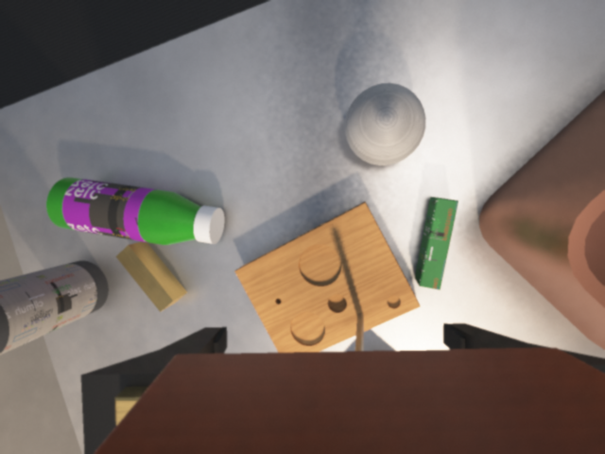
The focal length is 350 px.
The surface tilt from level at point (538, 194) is 90°.
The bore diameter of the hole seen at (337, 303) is 1.5 cm.
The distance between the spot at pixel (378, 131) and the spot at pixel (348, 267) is 10.4 cm.
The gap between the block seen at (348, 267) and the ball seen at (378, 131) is 2.9 cm.
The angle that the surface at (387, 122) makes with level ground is 7°.
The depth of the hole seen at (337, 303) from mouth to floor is 0.7 cm.
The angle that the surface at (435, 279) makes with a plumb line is 90°.
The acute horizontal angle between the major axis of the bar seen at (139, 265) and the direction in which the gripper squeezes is 51°.
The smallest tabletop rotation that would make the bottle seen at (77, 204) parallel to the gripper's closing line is 8°.
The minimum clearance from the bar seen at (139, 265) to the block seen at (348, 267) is 6.2 cm.
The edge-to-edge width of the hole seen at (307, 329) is 2.9 cm.
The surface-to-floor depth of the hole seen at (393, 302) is 0.4 cm.
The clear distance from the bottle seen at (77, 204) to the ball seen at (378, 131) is 11.6 cm.
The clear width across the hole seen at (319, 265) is 3.4 cm.
